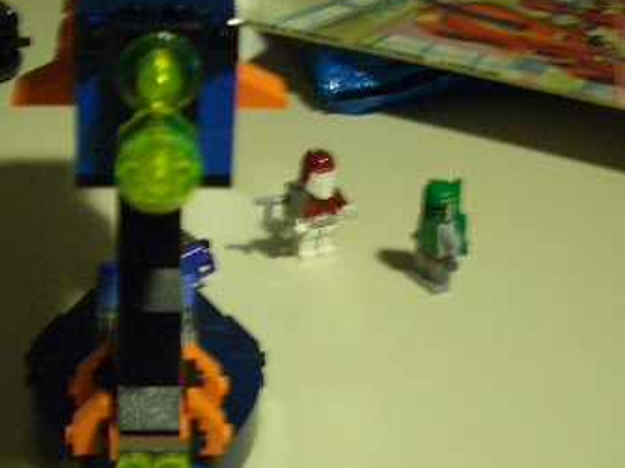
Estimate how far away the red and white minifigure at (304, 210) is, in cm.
45.6
